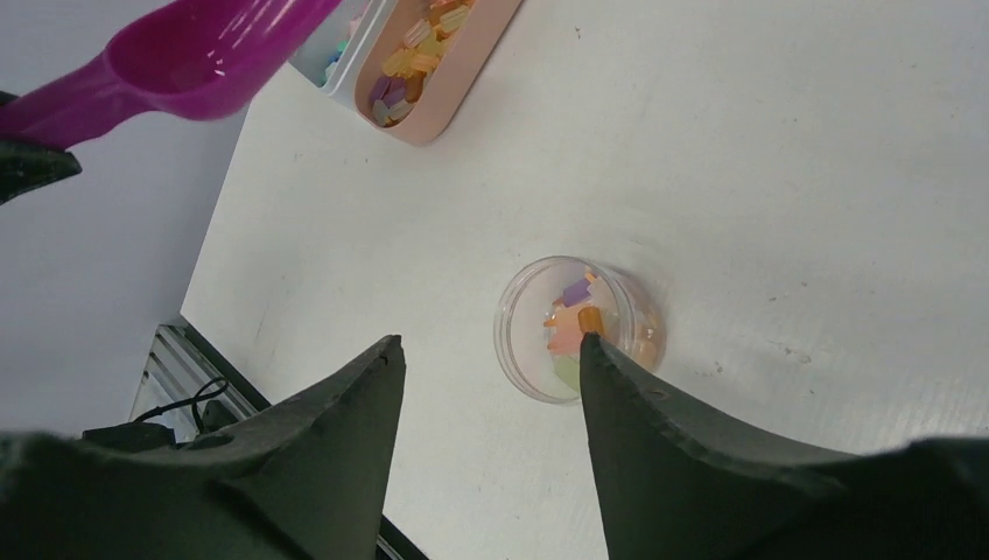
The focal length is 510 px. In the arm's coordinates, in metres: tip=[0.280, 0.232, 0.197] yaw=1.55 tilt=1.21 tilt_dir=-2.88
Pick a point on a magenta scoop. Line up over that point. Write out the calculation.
Magenta scoop: pixel (187, 63)
Spot straight below the gripper: (675, 373)
Error right in the image ≈ -0.154 m
Error up in the image ≈ 0.143 m
Image right, in the arm's axes = (cos(yaw), sin(yaw)) = (cos(1.55), sin(1.55)) = (0.021, 1.000)
Image up, in the arm's axes = (-sin(yaw), cos(yaw)) = (-1.000, 0.021)
Move = error right × image right + error up × image up = -0.154 × (0.021, 1.000) + 0.143 × (-1.000, 0.021) = (-0.146, -0.151) m
New position = tip + move = (0.280, 0.232) + (-0.146, -0.151) = (0.134, 0.081) m
Distance to move = √((-0.146)² + (-0.151)²) = 0.210 m
Already lined up (within 0.02 m)? 0.210 ≥ 0.02, so no
